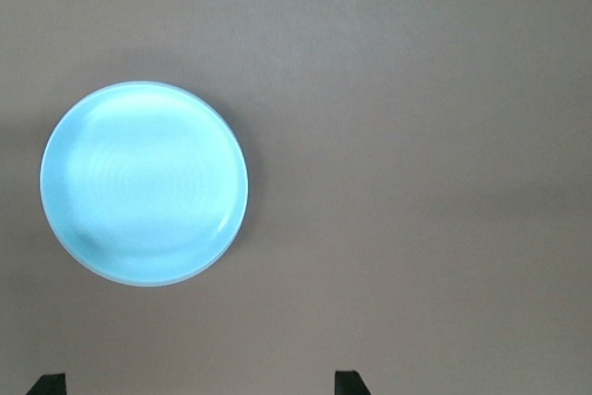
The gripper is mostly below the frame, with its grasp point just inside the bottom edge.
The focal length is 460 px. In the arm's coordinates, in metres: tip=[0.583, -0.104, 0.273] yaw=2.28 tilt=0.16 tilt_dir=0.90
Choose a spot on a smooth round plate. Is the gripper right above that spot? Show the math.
Smooth round plate: at (143, 183)
Going straight down, the gripper lands at: (207, 199)
Offset right in the picture ≈ -0.059 m
Offset up in the picture ≈ 0.016 m
Picture right, in the arm's axes = (cos(yaw), sin(yaw)) = (cos(2.28), sin(2.28)) = (-0.651, 0.759)
Picture up, in the arm's axes = (-sin(yaw), cos(yaw)) = (-0.759, -0.651)
Move = offset right · picture right + offset up · picture up = -0.059 · (-0.651, 0.759) + 0.016 · (-0.759, -0.651) = (0.026, -0.055) m
Target = tip + move = (0.583, -0.104) + (0.026, -0.055) = (0.609, -0.159) m
Distance to move = √(0.026² + (-0.055)²) = 0.061 m
Lined up (within 0.02 m)? 0.061 ≥ 0.02, so no
